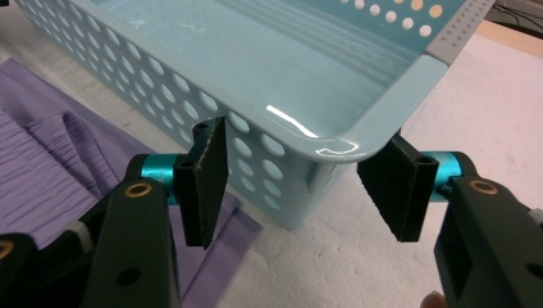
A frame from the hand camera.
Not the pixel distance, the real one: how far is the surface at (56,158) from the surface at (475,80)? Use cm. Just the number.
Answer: 29.1
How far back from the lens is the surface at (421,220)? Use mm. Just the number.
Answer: 79
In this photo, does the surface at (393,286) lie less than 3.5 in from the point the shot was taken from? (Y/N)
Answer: N
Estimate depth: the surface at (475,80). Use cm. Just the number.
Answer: 22.2
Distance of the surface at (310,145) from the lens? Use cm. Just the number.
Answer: 7.3
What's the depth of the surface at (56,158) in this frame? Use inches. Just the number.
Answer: 5.5
